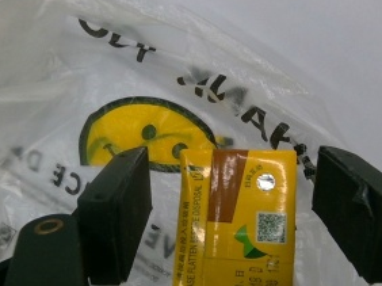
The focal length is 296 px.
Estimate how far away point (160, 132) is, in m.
0.21
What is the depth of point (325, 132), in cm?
18.3
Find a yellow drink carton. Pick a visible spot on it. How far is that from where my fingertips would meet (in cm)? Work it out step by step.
Where the fingertips would meet: at (239, 175), depth ≈ 11.2 cm
Yellow drink carton: at (235, 260), depth ≈ 9.6 cm
Ahead = object depth - fingertip depth = 9.6 - 11.2 = -1.6 cm
Right of the fingertips ≈ -0.3 cm
Down from the fingertips ≈ 2.7 cm
Distance = sqrt(ahead^2 + right^2 + down^2) = sqrt((-1.6)^2 + (-0.3)^2 + 2.7^2) = 3.2 cm
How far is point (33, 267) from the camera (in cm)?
5.6
